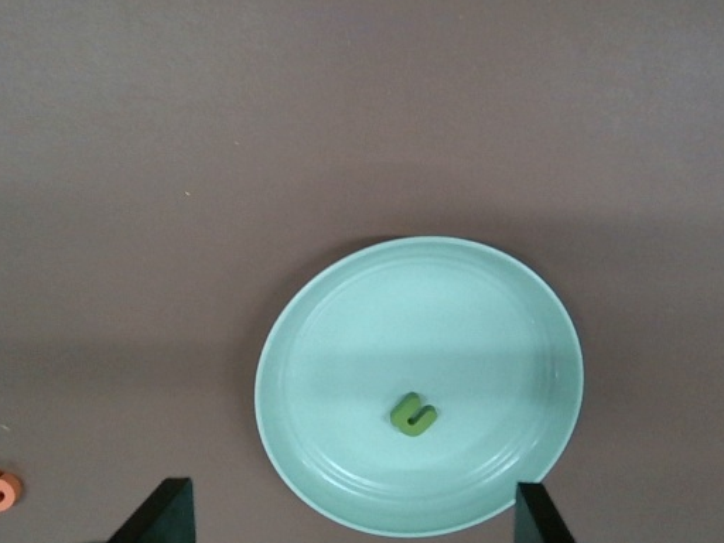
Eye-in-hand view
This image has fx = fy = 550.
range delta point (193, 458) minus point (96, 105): 5.3 centimeters.
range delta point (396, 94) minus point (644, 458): -6.2 centimeters.
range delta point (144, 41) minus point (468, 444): -5.9 centimeters.
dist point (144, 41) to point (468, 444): 30.3 centimeters.
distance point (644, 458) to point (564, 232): 17.8 centimeters.
